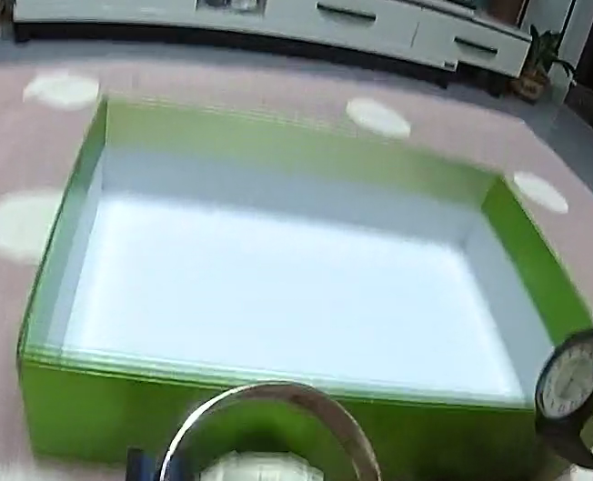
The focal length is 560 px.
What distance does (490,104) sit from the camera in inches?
91.21

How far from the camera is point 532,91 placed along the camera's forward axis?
2.50 metres

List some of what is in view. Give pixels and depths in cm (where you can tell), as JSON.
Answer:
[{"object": "green box", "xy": [65, 401], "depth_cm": 17.8}, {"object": "silver bangle", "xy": [366, 470]}]

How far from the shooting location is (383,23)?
198.4 cm

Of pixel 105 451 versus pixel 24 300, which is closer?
pixel 105 451

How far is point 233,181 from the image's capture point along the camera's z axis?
0.36m

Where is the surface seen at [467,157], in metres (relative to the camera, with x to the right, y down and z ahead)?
(0.186, -0.091, 0.581)

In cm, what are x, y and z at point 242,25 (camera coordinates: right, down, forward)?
(-15.4, -75.2, 184.7)

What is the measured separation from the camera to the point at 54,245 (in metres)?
0.21

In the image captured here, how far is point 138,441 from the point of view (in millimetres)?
199

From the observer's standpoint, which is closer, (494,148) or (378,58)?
(494,148)

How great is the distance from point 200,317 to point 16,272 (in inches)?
4.24

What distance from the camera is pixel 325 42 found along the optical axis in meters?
1.98

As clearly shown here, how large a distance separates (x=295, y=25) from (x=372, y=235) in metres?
1.68

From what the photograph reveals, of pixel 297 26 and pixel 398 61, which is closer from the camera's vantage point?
pixel 297 26

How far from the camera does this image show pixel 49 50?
5.350 ft

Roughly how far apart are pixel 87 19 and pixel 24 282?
1656mm

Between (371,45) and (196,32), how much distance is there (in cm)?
65.2
